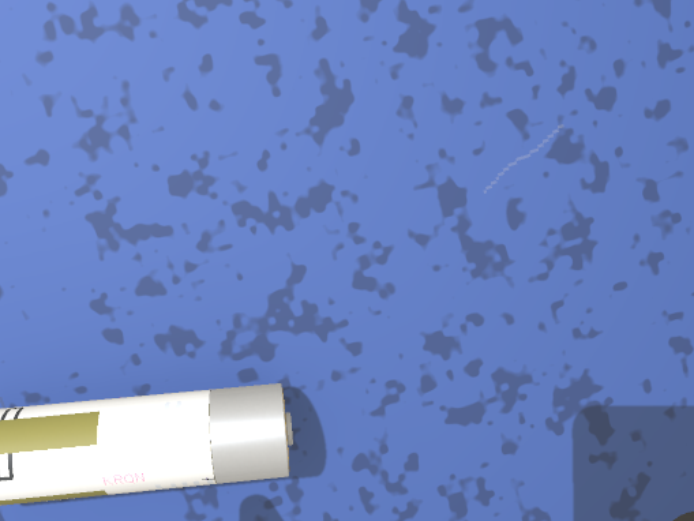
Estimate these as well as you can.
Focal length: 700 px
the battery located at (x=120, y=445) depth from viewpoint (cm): 14.5
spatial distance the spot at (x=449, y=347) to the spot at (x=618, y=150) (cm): 6.2
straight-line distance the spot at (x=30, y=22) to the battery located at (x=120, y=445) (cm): 9.4
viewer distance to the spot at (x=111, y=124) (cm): 15.7
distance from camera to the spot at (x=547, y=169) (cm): 17.1
